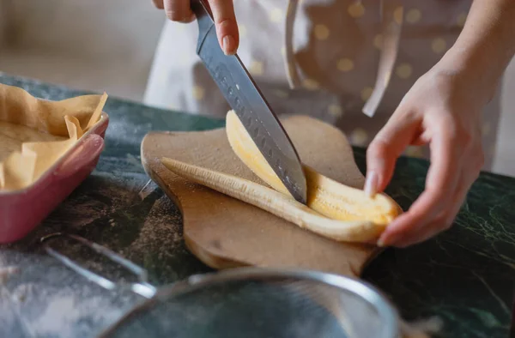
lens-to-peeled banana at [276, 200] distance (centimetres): 64.0
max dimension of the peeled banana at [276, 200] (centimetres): 16.5
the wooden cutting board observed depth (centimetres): 64.0
